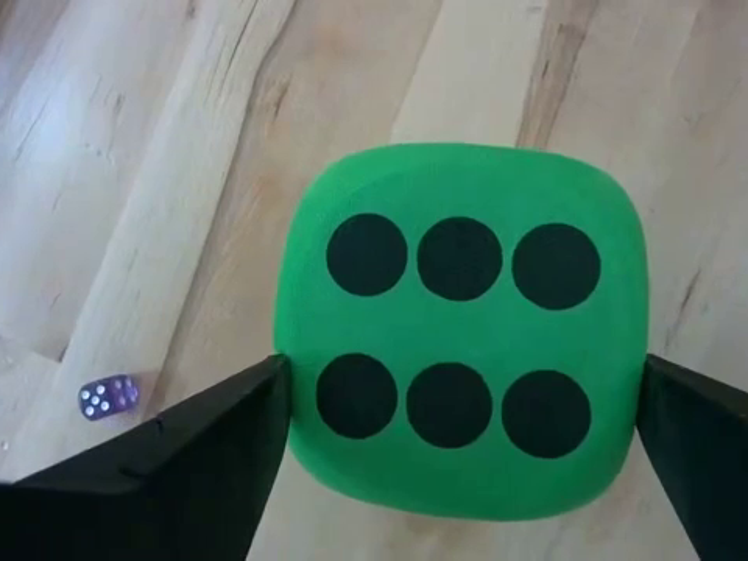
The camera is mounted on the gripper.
Could you estimate how far the green die at pixel (462, 301) is from the fingertips of the gripper (mm)? A rough figure will do.
18 mm
Gripper needs to go left or right to reach the pink die at pixel (108, 396)?
left
Determine the axial distance between the fingertips and the pink die at pixel (108, 396). I need it in mm. A rough figure will do.
57 mm
